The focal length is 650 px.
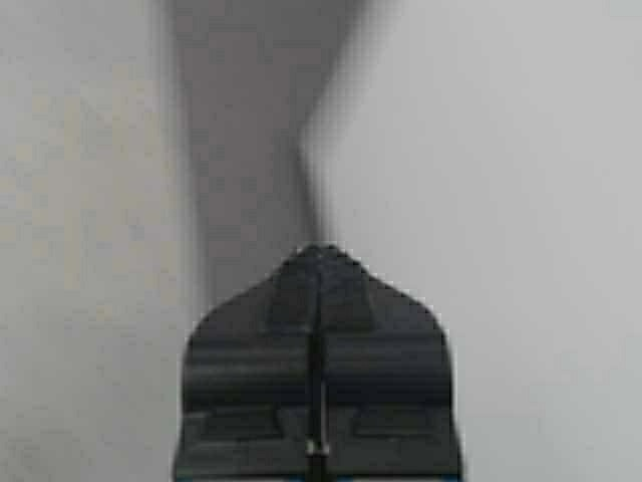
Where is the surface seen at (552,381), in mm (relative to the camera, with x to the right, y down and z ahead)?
(198, 150, 622)

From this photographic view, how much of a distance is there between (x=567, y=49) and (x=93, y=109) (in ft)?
3.357

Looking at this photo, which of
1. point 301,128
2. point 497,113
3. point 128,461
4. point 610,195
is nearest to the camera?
point 610,195

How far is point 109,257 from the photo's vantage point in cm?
122.3

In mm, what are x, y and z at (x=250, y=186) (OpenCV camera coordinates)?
(-197, -80, 1348)

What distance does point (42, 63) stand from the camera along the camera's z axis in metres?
1.303

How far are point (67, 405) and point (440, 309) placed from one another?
698 mm

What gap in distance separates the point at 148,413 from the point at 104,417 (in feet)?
0.241

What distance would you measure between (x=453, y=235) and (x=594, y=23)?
315 mm

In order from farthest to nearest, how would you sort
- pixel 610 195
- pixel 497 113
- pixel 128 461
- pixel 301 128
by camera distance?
1. pixel 301 128
2. pixel 128 461
3. pixel 497 113
4. pixel 610 195

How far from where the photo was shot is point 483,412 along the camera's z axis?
0.751 meters

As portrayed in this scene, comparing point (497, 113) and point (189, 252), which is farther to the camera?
point (189, 252)

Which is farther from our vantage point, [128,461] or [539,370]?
[128,461]

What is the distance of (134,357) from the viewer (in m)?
1.175

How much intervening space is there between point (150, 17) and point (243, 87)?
0.817 feet

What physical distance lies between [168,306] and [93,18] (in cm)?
63.6

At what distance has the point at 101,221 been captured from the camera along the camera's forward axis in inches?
48.80

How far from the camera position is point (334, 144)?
3.765 feet

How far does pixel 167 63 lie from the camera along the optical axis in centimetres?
138.3

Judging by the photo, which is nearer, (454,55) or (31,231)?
(454,55)

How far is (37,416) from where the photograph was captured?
1102mm

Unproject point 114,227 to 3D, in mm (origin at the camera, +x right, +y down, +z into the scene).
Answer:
(-441, 4, 1244)

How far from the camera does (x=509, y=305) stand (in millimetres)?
681
